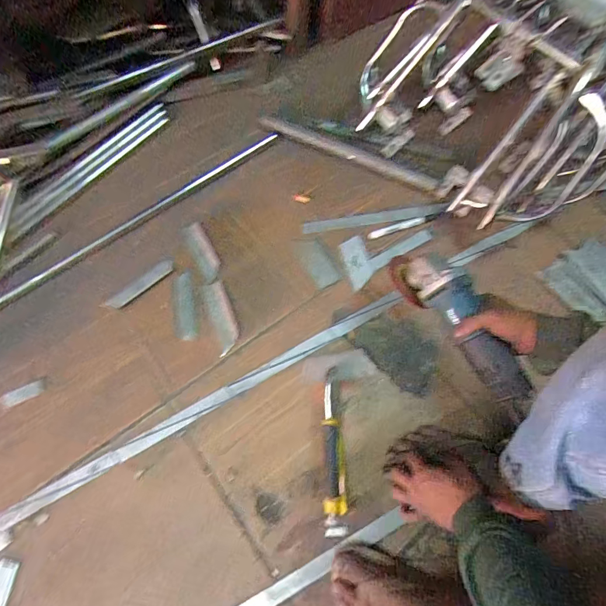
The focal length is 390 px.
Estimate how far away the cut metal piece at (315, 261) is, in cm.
75.2
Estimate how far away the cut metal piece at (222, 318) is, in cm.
70.0
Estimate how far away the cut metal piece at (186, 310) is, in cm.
70.5
